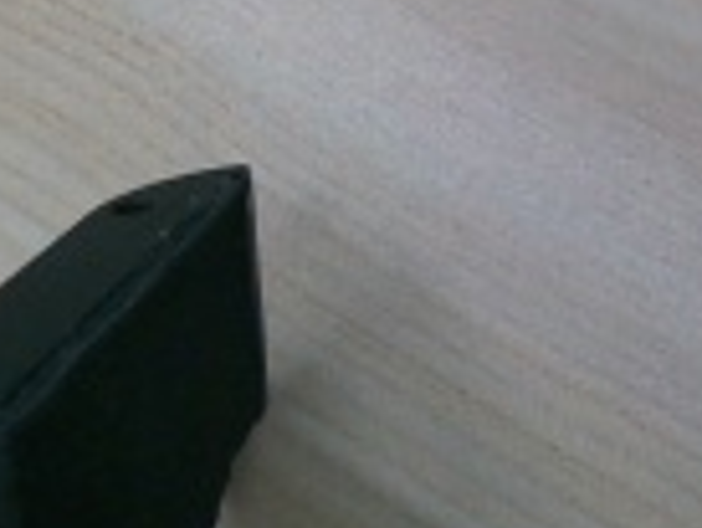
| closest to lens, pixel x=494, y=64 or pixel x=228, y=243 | Pixel x=228, y=243 |
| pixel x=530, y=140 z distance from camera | 11.3 cm |
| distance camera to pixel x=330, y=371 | 10.8 cm |
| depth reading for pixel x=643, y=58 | 11.4 cm |
